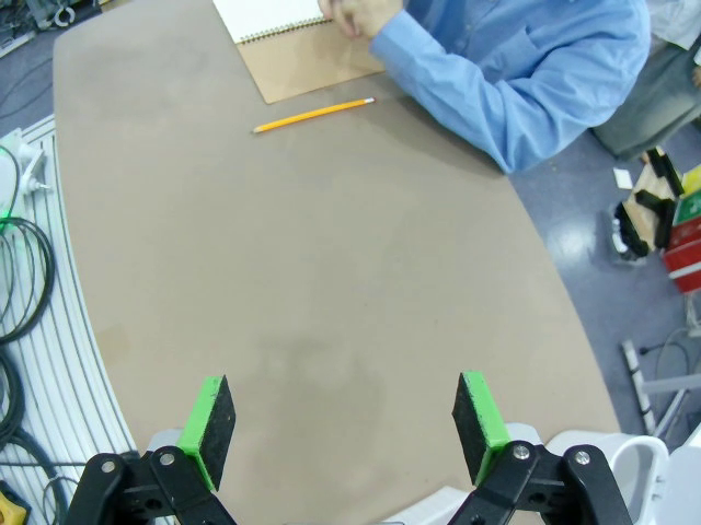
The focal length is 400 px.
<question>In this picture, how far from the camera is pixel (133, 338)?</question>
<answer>414 mm</answer>
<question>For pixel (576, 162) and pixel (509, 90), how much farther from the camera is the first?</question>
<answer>1240 mm</answer>
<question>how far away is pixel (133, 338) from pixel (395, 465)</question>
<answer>340 mm</answer>
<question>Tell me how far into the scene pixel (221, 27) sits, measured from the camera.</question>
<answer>541 mm</answer>
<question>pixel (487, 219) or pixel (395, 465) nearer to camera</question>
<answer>pixel (395, 465)</answer>
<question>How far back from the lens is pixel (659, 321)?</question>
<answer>1595 mm</answer>
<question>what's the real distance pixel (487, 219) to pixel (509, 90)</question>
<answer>184 mm</answer>
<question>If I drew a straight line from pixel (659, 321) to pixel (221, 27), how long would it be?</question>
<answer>2184 mm</answer>
